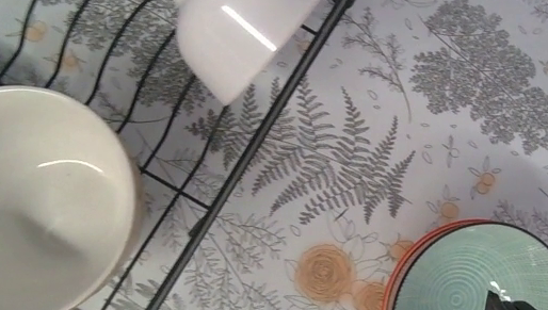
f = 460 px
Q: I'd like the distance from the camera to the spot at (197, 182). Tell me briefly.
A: Roughly 12.6 in.
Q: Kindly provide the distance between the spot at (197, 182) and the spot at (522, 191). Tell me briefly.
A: Just about 9.2 in.
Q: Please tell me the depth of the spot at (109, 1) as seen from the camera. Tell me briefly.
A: Somewhere near 13.2 in.
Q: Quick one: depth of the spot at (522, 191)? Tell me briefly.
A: About 12.3 in from the camera.
